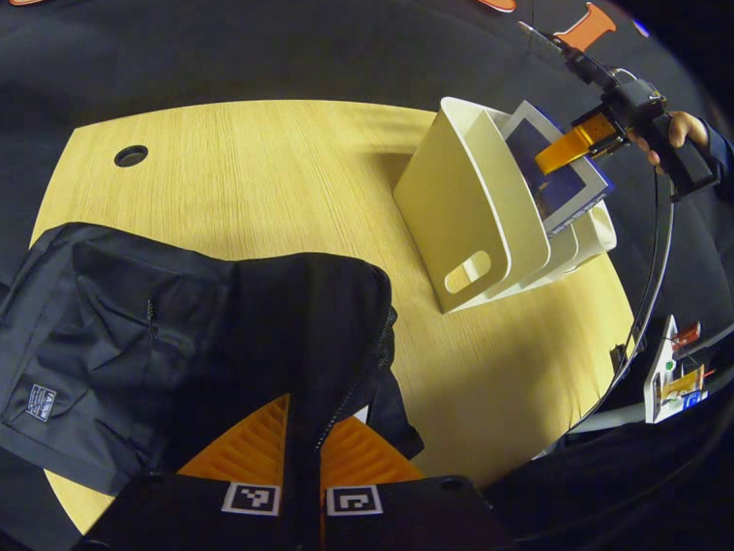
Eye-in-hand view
**Ranking the spot at pixel (189, 426) and the worktop at (282, 177) by distance from the camera, which comes out farther?**
the worktop at (282, 177)

**Checking: how far is the schoolbag at (109, 352) from my camera right now (cm)?**
21.6cm

**which one is more distant the spot at pixel (371, 105) or the bookshelf at (477, 216)**
the spot at pixel (371, 105)

**Need to know if the spot at pixel (467, 367) is further from the camera than the spot at pixel (389, 99).**
no

**Give me the depth of the spot at pixel (427, 175). Answer in cm.**
37.8cm

